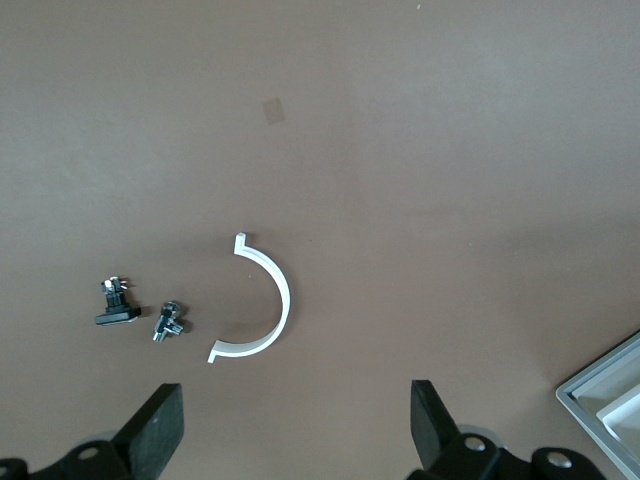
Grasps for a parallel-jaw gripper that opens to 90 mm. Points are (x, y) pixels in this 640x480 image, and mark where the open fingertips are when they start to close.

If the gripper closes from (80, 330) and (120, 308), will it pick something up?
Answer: No

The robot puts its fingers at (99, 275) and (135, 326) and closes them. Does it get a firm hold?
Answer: Yes

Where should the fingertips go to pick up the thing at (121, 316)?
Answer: [[97, 276], [137, 326]]

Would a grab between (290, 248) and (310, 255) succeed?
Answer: No

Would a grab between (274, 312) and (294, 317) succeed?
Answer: Yes

